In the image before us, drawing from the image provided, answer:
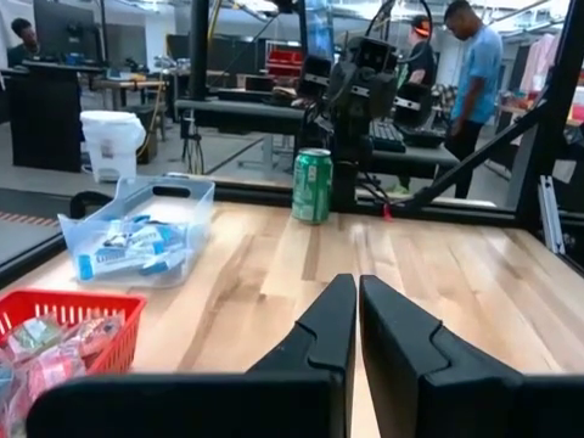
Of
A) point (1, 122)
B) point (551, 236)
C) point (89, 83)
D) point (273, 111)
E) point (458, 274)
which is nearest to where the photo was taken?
point (458, 274)

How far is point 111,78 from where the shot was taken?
3329 millimetres

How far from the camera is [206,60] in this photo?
106.8 cm

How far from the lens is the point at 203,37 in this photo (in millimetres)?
1048

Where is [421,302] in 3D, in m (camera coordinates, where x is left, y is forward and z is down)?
(-0.146, 0.431, 0.093)

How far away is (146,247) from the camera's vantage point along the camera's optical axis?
1.487 ft

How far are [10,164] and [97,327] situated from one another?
397.8 centimetres

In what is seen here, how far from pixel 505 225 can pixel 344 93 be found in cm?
39.6

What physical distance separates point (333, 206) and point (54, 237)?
42.2 cm

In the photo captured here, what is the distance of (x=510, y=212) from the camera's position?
0.712 m

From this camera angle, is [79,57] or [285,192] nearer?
[285,192]

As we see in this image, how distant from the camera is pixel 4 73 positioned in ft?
10.508

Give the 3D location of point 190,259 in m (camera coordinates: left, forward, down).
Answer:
(0.118, 0.473, 0.048)

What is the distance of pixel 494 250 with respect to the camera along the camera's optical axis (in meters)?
0.569

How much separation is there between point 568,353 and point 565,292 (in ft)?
0.442

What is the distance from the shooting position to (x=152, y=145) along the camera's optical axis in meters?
3.532
